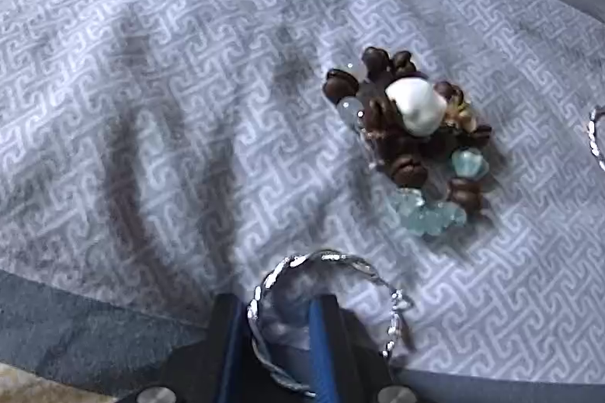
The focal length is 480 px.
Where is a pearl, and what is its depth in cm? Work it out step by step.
Pixel: (420, 105)
Endpoints: (405, 78), (434, 131)
Size in the image = √((434 - 405)² + (131 - 78)²) = 60 px
Actual size ≈ 1.7 cm
Depth = focal length · actual size / size in the image = 480 · 1.7 / 60 = 13.6 cm
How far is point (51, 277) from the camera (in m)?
0.10
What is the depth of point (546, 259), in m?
0.12
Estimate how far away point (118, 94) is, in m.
0.12
